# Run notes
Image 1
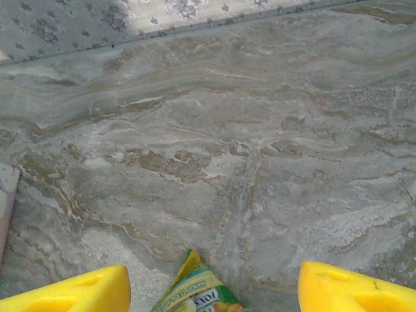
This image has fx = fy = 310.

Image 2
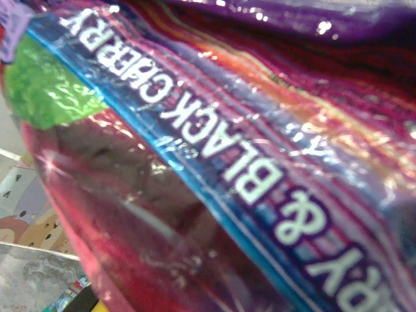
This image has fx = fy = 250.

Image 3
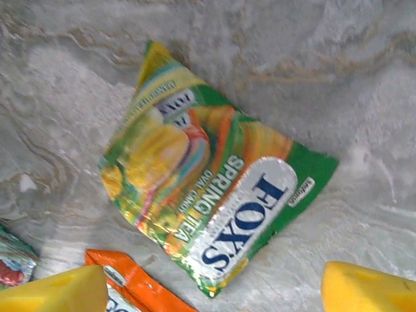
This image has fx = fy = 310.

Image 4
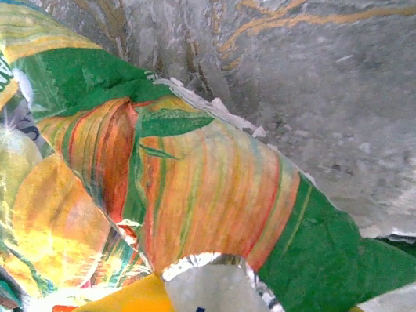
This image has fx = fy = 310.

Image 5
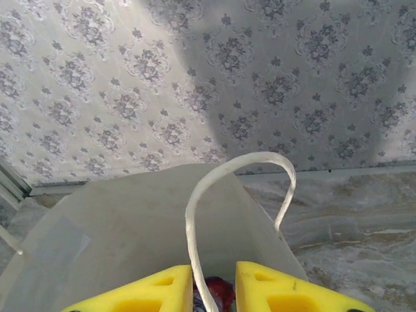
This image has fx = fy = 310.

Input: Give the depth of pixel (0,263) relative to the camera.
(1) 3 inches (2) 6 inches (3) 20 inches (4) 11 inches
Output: (3)
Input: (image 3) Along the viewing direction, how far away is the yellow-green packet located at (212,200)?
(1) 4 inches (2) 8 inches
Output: (2)
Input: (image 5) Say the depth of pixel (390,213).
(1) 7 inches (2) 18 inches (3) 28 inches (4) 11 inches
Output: (2)
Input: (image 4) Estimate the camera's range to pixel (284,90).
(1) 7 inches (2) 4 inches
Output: (2)
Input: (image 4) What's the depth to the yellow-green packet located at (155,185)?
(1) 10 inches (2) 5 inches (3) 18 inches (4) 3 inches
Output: (4)
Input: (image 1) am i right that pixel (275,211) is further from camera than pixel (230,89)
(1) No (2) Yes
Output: (1)
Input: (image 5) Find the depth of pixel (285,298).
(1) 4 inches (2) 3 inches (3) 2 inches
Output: (2)
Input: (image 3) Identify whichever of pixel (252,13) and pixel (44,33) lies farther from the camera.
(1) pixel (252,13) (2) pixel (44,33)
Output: (2)
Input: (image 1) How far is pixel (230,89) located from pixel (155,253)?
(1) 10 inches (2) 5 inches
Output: (1)
